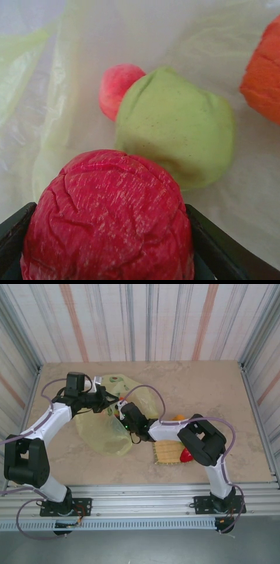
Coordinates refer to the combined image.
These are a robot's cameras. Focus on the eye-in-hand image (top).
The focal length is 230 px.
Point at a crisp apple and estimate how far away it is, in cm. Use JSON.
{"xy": [108, 221], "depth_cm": 6.9}
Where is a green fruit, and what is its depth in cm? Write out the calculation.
Pixel: (175, 134)
Endpoints: (125, 95), (230, 162)
Size in pixels = sqrt((230 - 125)**2 + (162 - 95)**2) = 125 px
Actual size ~ 6.4 cm
Depth = focal length * actual size / size in pixels = 230 * 6.4 / 125 = 11.8 cm
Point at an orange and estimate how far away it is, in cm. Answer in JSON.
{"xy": [274, 76], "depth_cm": 10.4}
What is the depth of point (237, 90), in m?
0.16
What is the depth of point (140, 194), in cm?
7.6
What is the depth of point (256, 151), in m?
0.14
